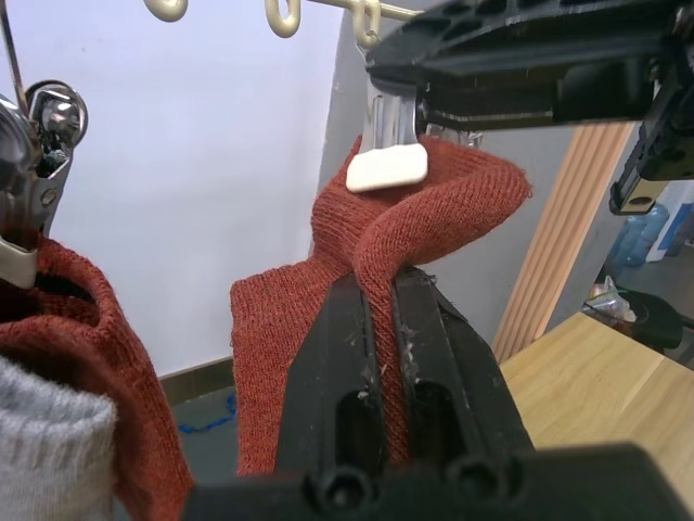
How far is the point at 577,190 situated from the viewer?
1.276 feet

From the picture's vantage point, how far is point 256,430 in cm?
10.7

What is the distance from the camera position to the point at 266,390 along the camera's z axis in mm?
108

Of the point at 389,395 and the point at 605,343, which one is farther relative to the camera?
the point at 605,343

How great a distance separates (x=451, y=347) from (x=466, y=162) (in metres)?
0.062

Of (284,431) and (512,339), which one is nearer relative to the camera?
(284,431)

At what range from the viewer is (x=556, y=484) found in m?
0.046

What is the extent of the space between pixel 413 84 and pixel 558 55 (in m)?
0.033

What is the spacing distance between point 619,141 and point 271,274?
0.370 metres

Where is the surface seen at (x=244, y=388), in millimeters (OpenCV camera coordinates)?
(-28, 34, 111)

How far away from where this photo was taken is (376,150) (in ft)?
0.399

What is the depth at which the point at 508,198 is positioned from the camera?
9.4 centimetres

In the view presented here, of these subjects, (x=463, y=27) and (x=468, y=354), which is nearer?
(x=468, y=354)

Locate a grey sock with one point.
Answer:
(48, 445)

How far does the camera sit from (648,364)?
517 mm

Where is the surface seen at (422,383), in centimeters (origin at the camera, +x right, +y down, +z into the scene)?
(1.1, 1.9, 6.5)

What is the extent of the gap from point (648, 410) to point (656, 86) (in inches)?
18.29

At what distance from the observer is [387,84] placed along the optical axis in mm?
108
